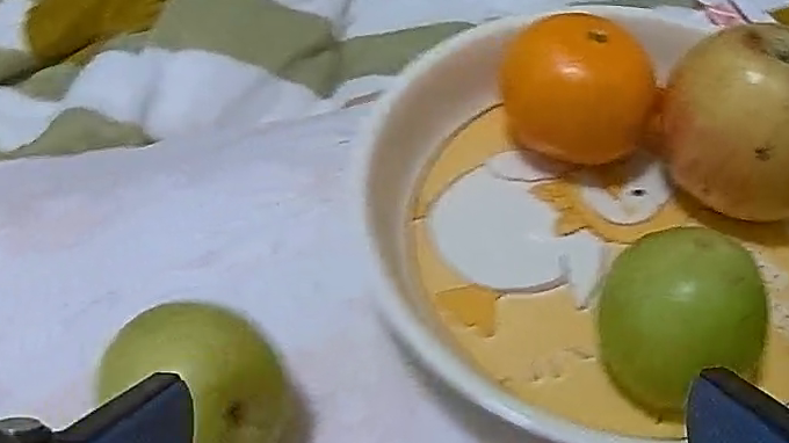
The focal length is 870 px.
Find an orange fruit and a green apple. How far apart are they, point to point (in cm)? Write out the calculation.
Orange fruit: at (578, 87), depth ≈ 30.1 cm
Green apple: at (230, 370), depth ≈ 22.3 cm
Offset across the image ≈ 13.4 cm
Depth offset = 30.1 − 22.3 = 7.8 cm
Total distance = √(offset across the image² + depth offset²) = √(13.4² + 7.8²) = 15.5 cm
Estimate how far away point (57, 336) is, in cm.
27.5
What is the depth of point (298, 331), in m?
0.281
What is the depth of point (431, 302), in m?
0.281
